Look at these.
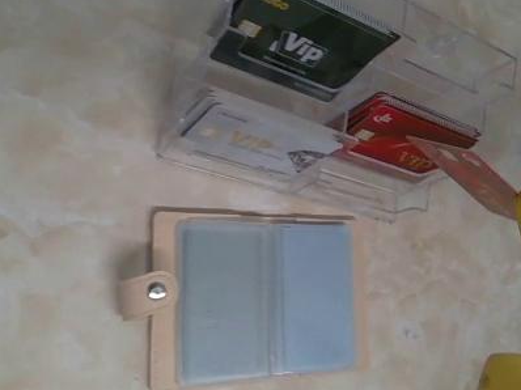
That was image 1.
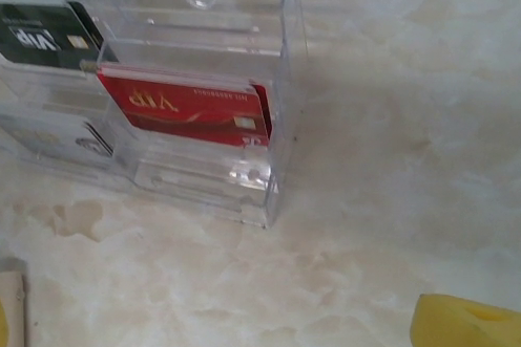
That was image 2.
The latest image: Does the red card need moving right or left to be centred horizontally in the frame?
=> right
